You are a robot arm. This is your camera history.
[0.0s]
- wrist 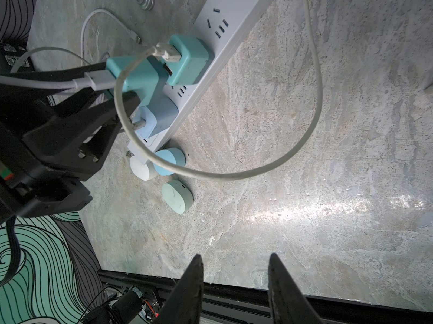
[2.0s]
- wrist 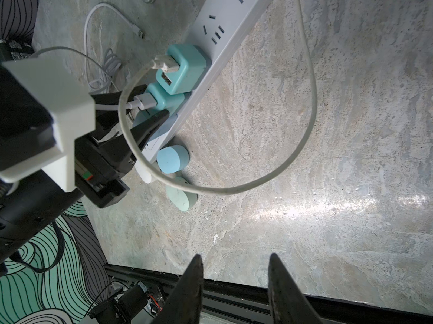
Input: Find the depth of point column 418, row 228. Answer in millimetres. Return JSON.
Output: {"estimate_mm": 156}
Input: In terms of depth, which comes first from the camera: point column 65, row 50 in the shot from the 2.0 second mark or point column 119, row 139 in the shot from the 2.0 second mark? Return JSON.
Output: {"estimate": "point column 119, row 139 in the shot from the 2.0 second mark"}
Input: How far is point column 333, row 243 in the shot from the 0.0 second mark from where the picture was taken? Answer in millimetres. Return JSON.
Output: {"estimate_mm": 208}
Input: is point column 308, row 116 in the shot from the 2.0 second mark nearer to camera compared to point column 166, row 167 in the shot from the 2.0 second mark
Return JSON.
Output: {"estimate": true}
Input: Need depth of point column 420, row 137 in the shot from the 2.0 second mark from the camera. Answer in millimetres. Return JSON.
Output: {"estimate_mm": 141}
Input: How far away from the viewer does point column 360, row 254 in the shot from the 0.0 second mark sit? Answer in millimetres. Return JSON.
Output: {"estimate_mm": 194}
